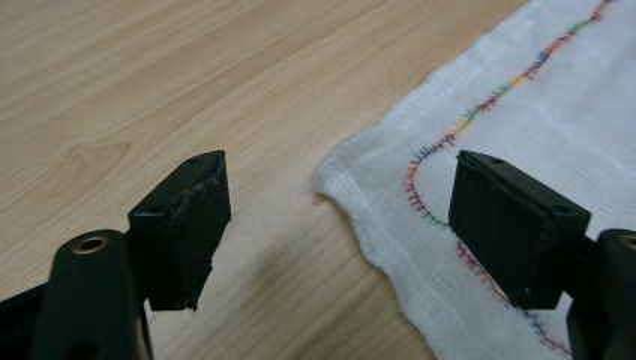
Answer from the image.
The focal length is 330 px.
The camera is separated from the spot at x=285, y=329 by 11.0 cm.
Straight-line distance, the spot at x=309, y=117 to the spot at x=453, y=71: 7.6 cm.
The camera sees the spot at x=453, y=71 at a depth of 16.1 cm.
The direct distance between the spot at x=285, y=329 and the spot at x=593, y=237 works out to 11.6 cm.
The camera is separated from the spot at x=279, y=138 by 14.7 cm.
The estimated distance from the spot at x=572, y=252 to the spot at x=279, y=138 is 11.1 cm.
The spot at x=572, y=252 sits 7.0 cm from the camera.
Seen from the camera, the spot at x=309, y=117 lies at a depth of 15.1 cm.
